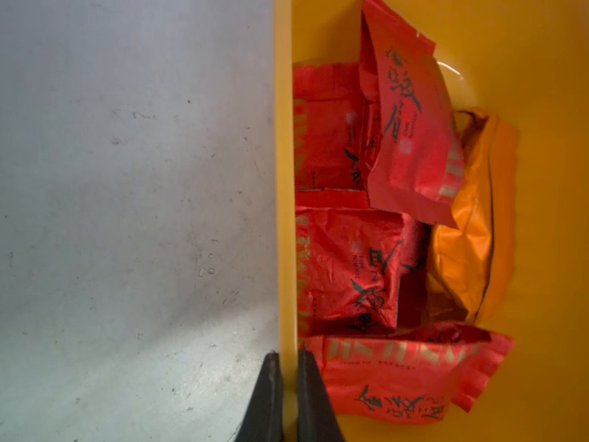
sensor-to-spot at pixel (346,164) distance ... 12.4 centimetres
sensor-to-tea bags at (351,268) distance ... 11.5 centimetres
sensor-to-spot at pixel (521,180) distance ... 14.6 centimetres
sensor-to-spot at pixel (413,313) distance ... 12.9 centimetres
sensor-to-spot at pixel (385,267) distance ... 11.5 centimetres
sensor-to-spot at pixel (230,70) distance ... 13.1 centimetres
